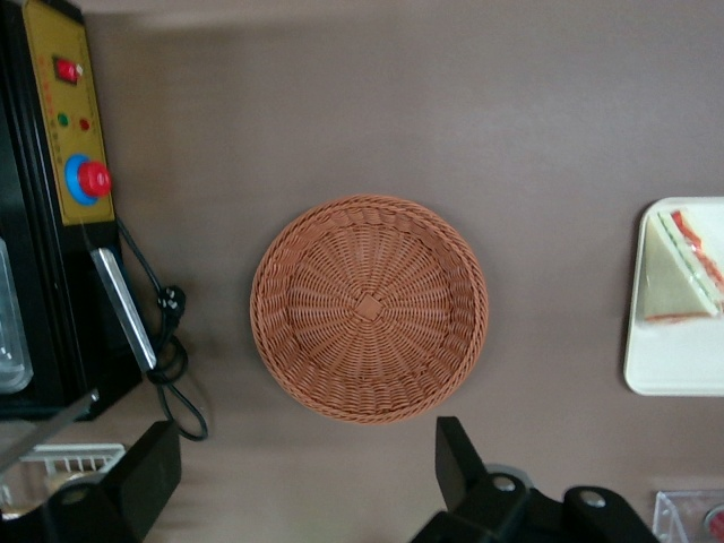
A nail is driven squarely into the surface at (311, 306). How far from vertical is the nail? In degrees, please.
2
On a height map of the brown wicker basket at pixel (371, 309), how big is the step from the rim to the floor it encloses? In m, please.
0.046
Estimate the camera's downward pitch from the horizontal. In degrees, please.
79
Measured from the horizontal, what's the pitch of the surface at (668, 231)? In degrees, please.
4
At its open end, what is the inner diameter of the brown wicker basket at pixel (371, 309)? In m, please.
0.275
